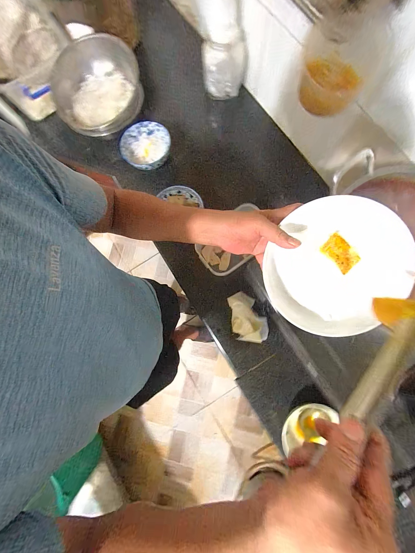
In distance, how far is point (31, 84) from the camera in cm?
80.1

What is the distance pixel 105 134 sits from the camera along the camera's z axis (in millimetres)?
747

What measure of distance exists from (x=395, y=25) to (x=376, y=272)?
1.521 feet

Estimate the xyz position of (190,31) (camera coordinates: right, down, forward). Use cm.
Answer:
(-7.6, -110.9, 94.4)

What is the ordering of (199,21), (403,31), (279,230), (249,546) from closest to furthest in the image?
1. (249,546)
2. (279,230)
3. (403,31)
4. (199,21)

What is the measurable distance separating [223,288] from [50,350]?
54.3cm

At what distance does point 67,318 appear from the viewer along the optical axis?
0.217m

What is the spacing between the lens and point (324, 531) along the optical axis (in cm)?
15.1

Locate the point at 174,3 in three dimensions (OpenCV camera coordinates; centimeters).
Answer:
(-14.6, -121.0, 92.2)

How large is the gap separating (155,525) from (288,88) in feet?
3.437

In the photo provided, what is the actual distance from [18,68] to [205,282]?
1099mm

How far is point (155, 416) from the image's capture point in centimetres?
128.4

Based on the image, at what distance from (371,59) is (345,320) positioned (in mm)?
493

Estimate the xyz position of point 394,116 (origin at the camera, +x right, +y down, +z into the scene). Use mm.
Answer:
(404, -345, 454)

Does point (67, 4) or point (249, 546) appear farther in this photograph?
point (67, 4)

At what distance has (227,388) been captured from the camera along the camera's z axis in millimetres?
1268

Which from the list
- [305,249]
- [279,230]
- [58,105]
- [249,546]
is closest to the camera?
[249,546]

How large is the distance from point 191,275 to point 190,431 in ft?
3.484

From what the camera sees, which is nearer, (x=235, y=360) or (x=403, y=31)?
(x=403, y=31)

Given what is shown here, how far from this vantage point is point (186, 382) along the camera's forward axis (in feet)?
4.273

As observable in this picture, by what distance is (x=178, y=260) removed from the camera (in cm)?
73.4

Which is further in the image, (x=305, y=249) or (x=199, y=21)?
(x=199, y=21)

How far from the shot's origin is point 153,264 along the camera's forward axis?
55.07 inches
